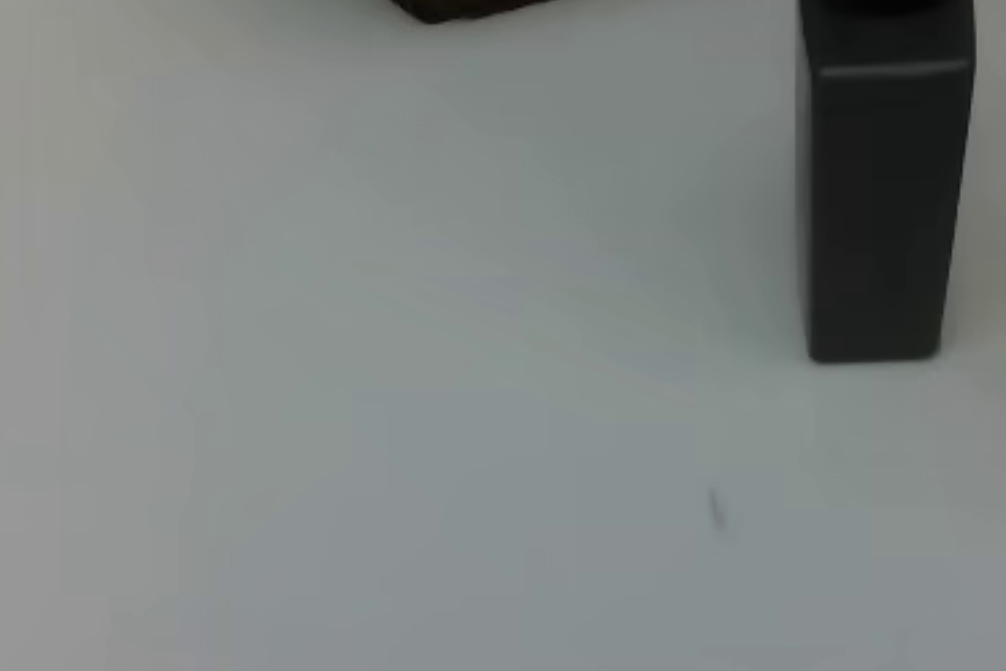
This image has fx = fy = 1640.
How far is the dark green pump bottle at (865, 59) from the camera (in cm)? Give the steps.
Real size ≈ 3.4 cm
Opposite edges: (804, 59), (974, 59)
Apparent size = 974 - 804 = 170 px
Distance from the camera = focal length · real size / apparent size = 1640 · 3.4 / 170 = 32.8 cm
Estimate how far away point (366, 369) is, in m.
0.44
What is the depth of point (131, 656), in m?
0.40
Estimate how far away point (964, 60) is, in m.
0.34
